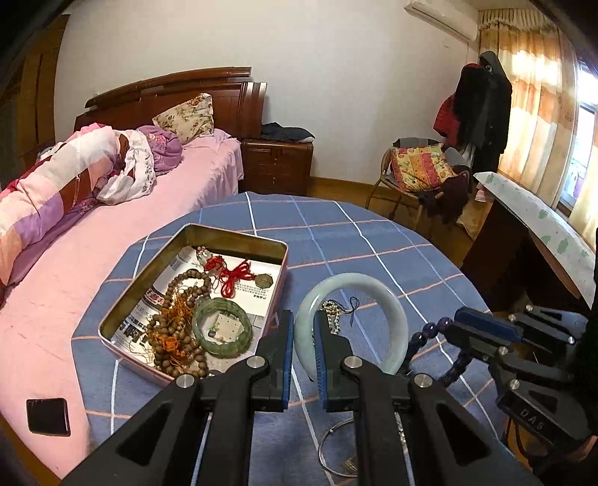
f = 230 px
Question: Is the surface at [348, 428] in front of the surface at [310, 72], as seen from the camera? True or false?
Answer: true

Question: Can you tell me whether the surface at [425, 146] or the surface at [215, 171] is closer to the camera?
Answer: the surface at [215, 171]

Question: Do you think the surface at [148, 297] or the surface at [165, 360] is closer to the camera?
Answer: the surface at [165, 360]

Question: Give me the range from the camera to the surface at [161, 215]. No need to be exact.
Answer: approx. 25 inches

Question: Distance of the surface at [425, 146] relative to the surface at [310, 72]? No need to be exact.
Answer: approx. 44 inches

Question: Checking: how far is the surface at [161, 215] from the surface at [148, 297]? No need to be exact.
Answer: approx. 21 inches

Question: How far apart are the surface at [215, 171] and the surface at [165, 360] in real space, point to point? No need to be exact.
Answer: approx. 42 inches

